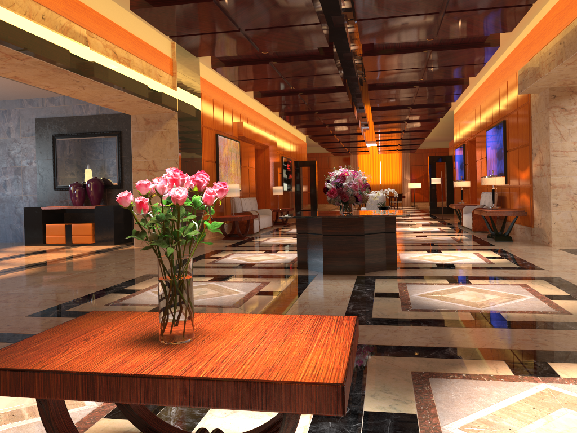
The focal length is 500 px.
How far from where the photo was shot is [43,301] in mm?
5063

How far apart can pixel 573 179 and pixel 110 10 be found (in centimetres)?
814

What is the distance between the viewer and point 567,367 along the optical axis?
285 cm

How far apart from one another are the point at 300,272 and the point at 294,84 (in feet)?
16.4

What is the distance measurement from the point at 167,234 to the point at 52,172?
453 inches

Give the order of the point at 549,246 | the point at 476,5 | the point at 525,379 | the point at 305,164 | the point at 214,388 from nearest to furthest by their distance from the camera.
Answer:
the point at 214,388 < the point at 525,379 < the point at 476,5 < the point at 549,246 < the point at 305,164

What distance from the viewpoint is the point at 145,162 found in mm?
10313

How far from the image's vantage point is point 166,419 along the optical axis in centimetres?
231

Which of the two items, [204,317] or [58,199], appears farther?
[58,199]

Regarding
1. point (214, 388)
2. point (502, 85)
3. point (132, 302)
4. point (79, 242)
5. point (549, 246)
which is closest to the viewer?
point (214, 388)

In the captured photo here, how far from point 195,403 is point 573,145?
29.2ft

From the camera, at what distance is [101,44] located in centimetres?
761

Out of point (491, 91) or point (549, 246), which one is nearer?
point (549, 246)

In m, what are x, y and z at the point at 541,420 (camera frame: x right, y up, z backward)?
(1.12, -0.99, -2.20)

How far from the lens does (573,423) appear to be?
2171 mm

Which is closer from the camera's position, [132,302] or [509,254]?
[132,302]

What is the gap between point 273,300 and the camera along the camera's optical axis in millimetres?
4820

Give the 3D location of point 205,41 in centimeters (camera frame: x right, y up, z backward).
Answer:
(-121, 226, -729)

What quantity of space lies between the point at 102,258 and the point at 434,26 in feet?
21.0

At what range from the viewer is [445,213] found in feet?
70.3

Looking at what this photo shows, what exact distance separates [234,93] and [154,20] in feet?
26.7

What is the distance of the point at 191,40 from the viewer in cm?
725

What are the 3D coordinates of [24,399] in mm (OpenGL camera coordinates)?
(-1366, -1049, -2583)
